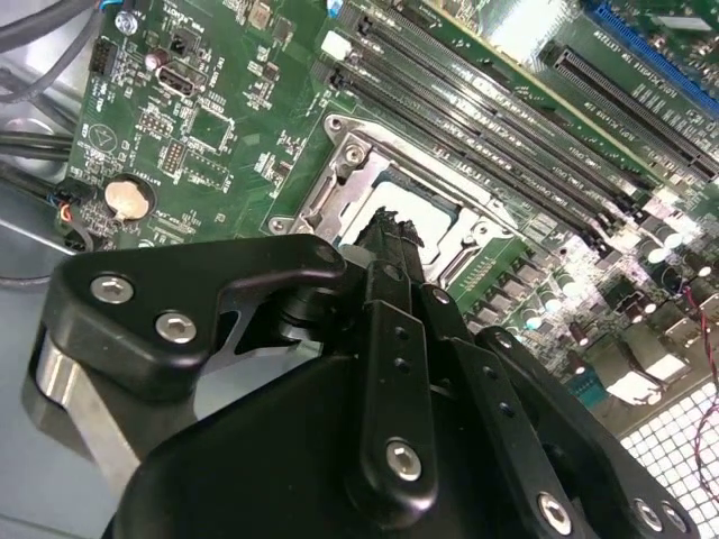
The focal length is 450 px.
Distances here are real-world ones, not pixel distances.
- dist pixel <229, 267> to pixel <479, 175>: 5 inches
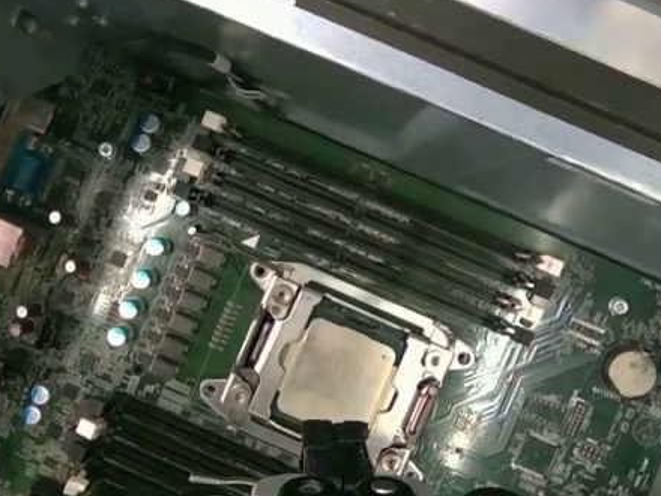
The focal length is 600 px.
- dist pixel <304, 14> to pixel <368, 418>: 7 inches
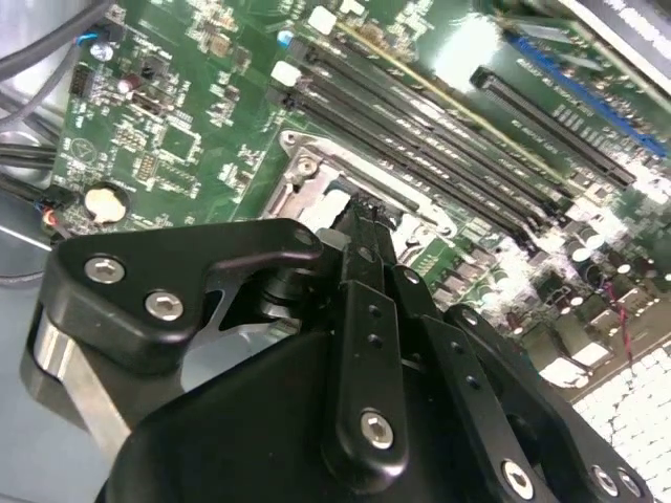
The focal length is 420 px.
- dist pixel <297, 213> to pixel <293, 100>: 2 inches
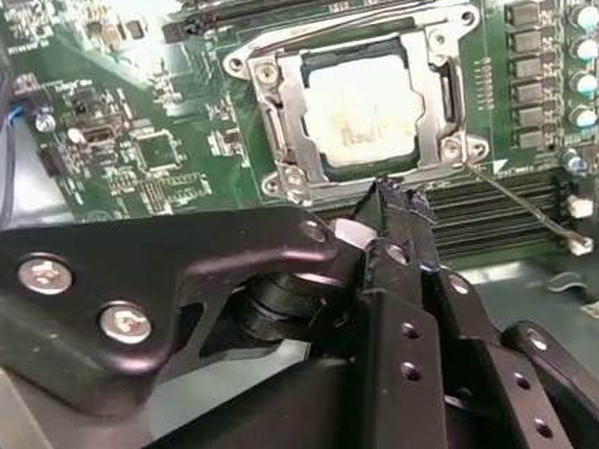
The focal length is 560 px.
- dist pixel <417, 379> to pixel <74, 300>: 2 inches
